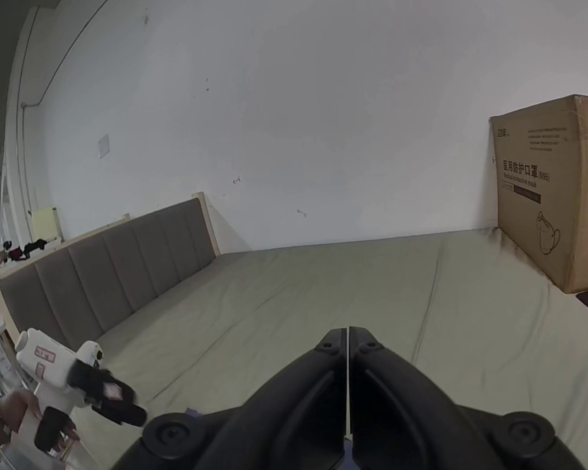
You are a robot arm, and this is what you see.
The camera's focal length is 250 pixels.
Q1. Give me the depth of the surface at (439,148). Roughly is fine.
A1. Maybe 89 cm.

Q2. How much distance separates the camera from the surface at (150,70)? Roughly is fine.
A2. 133 cm, roughly.

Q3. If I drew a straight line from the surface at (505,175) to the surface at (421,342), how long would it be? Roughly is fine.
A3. Straight line: 78 cm.

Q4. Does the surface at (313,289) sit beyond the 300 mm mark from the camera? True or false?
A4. true

